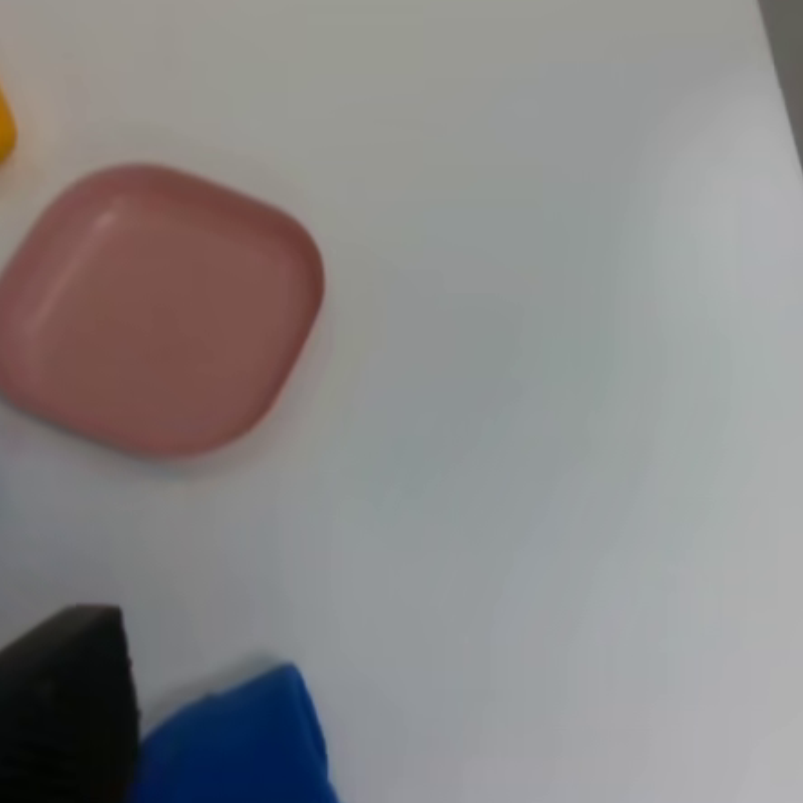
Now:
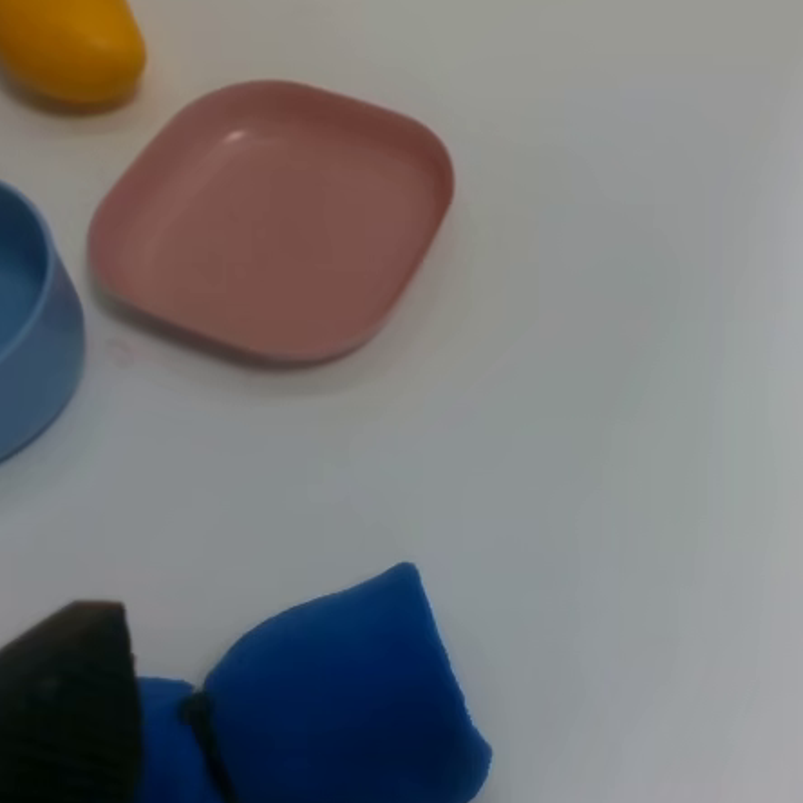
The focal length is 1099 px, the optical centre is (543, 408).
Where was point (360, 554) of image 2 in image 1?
[244, 647]
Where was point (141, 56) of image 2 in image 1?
[12, 138]
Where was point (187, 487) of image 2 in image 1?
[85, 586]
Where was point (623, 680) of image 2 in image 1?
[465, 755]
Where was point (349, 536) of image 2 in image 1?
[234, 630]
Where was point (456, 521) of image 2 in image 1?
[327, 614]
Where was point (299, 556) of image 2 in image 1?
[189, 650]
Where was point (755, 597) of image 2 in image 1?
[576, 677]
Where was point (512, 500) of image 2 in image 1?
[376, 592]
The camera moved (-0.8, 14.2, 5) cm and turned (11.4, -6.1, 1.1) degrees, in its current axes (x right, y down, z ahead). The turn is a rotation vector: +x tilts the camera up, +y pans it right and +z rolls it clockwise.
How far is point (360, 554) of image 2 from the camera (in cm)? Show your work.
Same point in image 1: (244, 647)
Lens distortion: small
Corrected for the turn = (244, 647) rotated by (-11.4, 6.1, -1.1) degrees = (358, 886)
Disparity in y = 886 - 554 = 332 px
Pixels from centre = 886 - 408 = 478 px
Depth = (focal length * move down - pixels from centre * move ahead) / disparity = (1099 * 14.2 - 478 * 5) / 332 = (15605.8 - 2390) / 332 = 13215.8 / 332 = 39.8 cm
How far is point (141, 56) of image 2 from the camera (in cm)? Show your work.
Same point in image 1: (12, 138)
Lens distortion: small
Corrected for the turn = (12, 138) rotated by (-11.4, 6.1, -1.1) degrees = (159, 377)
Disparity in y = 377 - 56 = 321 px
Pixels from centre = 377 - 408 = -31 px
Depth = (focal length * move down - pixels from centre * move ahead) / disparity = (1099 * 14.2 - (-31) * 5) / 321 = (15605.8 - (-155)) / 321 = 15760.8 / 321 = 49.1 cm
